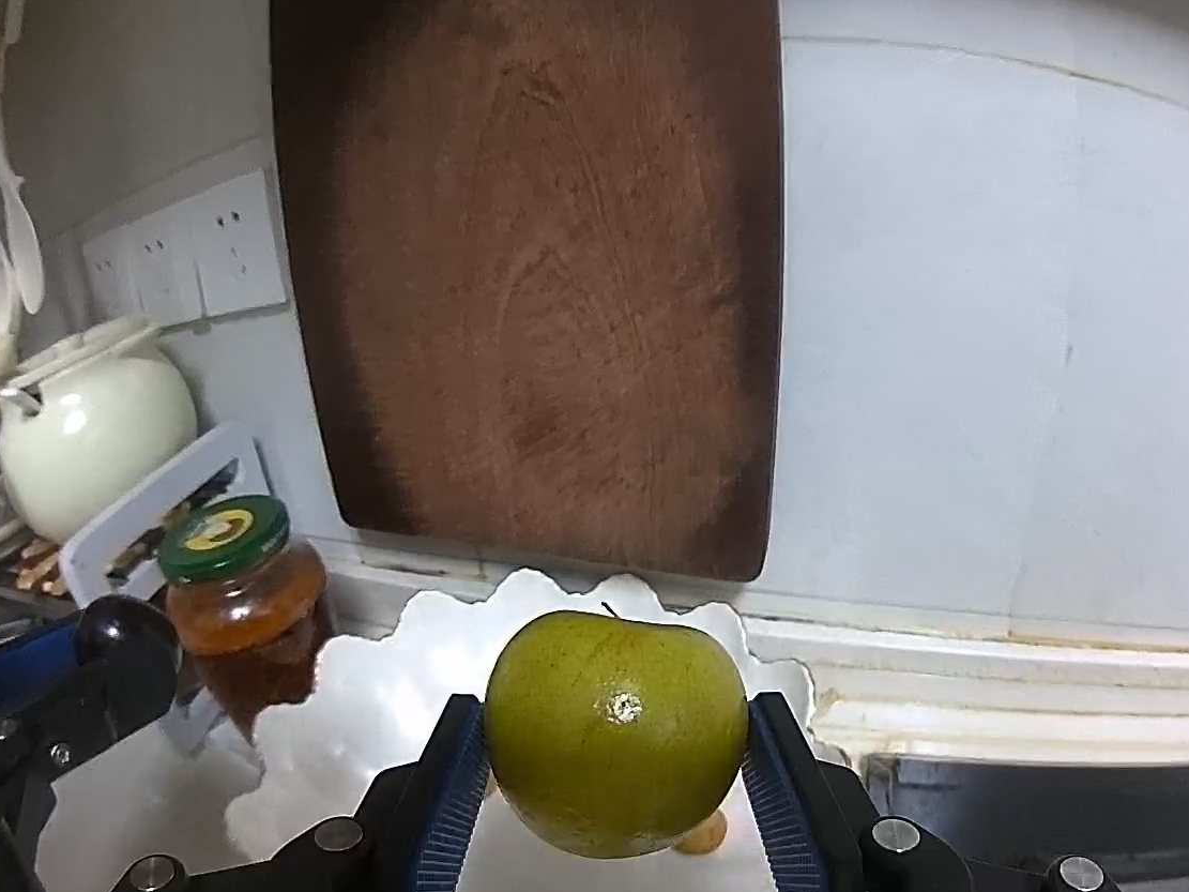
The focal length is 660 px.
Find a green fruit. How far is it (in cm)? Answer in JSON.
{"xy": [614, 723], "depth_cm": 10.1}
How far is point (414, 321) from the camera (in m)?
0.320
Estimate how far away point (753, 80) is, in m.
0.217
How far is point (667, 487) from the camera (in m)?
0.323
